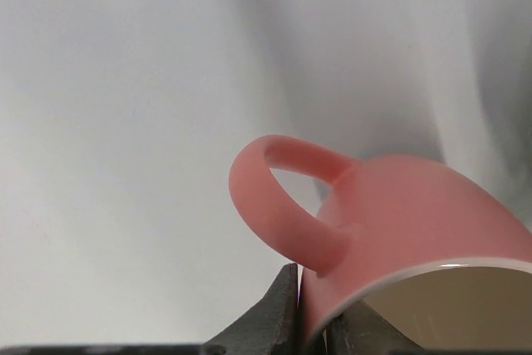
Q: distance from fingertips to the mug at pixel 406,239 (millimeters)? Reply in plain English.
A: The mug at pixel 406,239 is 54 millimeters away.
